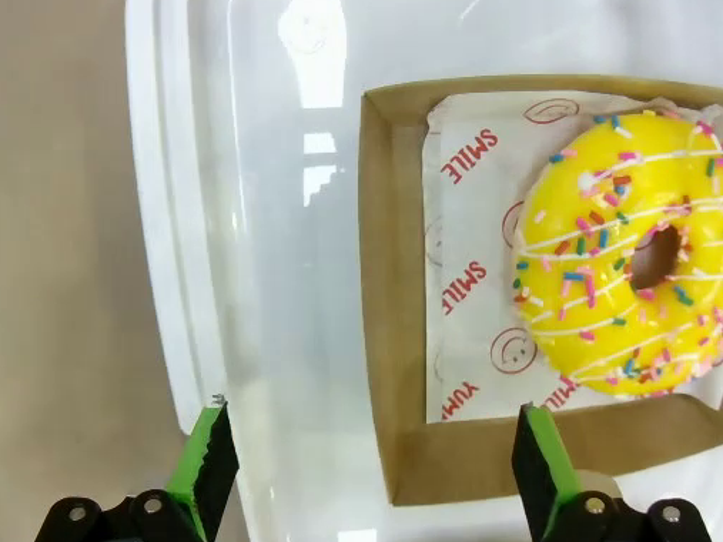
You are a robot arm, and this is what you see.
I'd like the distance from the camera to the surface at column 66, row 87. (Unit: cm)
15.7 cm.

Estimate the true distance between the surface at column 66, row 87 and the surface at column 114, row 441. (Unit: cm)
14.6 cm.

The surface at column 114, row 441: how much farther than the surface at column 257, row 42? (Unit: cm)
5.3 cm.

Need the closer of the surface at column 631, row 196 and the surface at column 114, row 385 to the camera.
The surface at column 631, row 196.

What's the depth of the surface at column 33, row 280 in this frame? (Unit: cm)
17.7 cm.

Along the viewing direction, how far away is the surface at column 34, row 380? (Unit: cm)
18.9 cm.

